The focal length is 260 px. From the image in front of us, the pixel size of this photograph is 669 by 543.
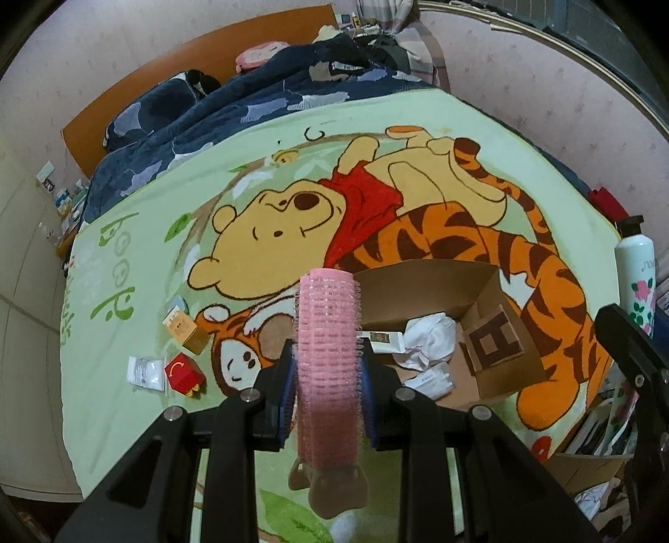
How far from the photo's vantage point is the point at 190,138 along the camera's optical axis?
2.723ft

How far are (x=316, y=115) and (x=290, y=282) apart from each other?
0.622 m

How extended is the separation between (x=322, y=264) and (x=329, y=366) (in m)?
0.354

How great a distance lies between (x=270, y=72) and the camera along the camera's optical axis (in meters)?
0.933

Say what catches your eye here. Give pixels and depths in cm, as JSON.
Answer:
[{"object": "cardboard box", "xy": [460, 293], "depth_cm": 29.7}, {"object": "blanket", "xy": [138, 234], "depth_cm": 58.3}]

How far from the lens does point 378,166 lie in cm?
56.5

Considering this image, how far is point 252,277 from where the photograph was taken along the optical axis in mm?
458

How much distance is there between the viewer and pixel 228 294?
45.0 centimetres

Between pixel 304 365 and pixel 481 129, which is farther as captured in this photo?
pixel 481 129

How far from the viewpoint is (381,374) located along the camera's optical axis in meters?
0.090

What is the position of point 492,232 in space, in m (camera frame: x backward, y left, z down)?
(-0.444, -0.337, -0.097)

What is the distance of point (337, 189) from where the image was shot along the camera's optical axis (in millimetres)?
533

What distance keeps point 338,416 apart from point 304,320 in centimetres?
4.1

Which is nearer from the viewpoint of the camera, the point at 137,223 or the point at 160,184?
the point at 137,223

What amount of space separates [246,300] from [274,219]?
0.596ft

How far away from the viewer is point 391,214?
0.483m

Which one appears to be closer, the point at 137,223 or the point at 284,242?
the point at 284,242

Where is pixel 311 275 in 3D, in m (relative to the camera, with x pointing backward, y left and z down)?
(-0.104, 0.007, -0.001)
